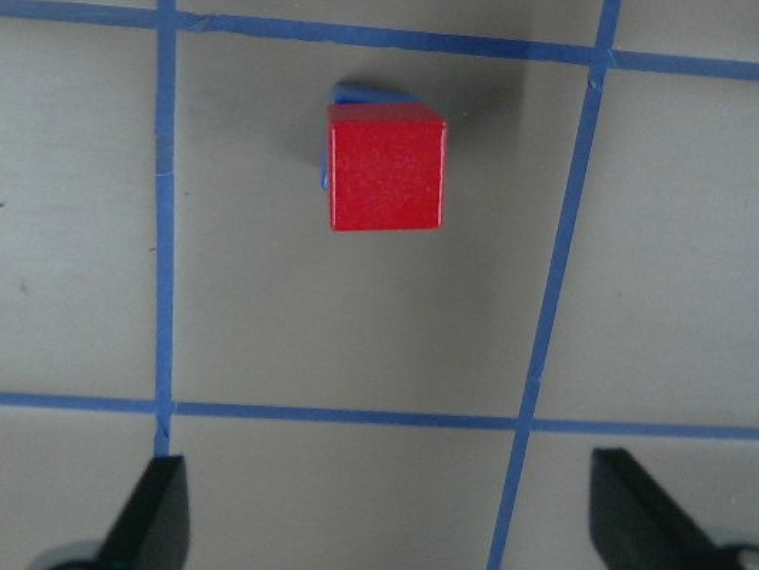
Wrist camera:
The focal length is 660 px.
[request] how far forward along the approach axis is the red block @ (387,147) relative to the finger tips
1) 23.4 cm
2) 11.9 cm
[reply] 2
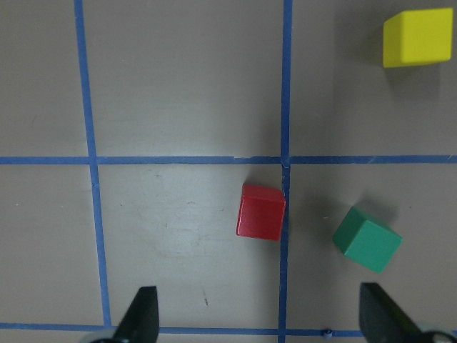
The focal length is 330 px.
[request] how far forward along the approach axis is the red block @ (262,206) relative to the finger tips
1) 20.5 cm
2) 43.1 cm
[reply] 1
